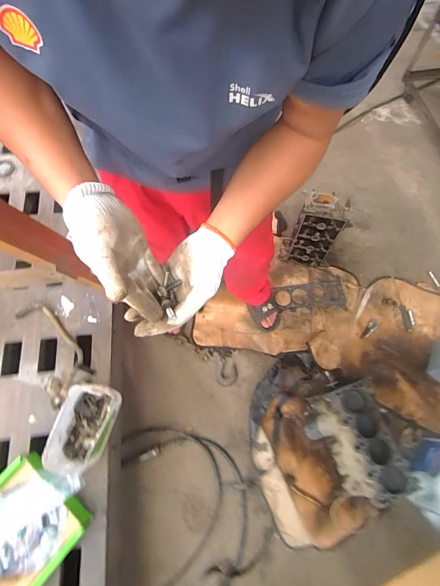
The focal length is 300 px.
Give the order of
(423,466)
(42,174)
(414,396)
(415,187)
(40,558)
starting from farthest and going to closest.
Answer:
1. (415,187)
2. (414,396)
3. (423,466)
4. (40,558)
5. (42,174)

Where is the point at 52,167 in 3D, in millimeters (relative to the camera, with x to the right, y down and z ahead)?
(-196, -150, 356)

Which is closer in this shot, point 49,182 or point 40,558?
point 49,182

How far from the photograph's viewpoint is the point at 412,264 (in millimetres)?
1332

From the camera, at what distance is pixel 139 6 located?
0.621ft

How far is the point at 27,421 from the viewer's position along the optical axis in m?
0.939

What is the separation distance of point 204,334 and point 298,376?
1.332 ft

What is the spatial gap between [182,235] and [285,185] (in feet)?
1.401

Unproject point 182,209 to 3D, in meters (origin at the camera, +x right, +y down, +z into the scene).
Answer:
(-0.079, -0.184, 0.641)

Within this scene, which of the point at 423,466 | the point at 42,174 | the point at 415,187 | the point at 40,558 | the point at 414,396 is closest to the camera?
the point at 42,174

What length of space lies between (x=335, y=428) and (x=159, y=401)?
640 millimetres

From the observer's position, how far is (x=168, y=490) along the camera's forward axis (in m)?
1.055

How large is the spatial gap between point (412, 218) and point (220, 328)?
1.124 metres

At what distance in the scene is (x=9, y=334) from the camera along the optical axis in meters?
1.014

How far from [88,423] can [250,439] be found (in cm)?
55.5

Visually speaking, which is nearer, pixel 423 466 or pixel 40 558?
pixel 40 558

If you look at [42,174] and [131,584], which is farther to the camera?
[131,584]

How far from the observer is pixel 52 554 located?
81.3 cm

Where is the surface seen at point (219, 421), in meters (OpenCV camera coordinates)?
(0.003, 0.474, 1.131)

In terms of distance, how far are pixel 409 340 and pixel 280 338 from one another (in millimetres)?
558

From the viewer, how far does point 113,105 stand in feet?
0.865

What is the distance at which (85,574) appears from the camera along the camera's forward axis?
0.829 meters

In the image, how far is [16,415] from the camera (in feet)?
3.096
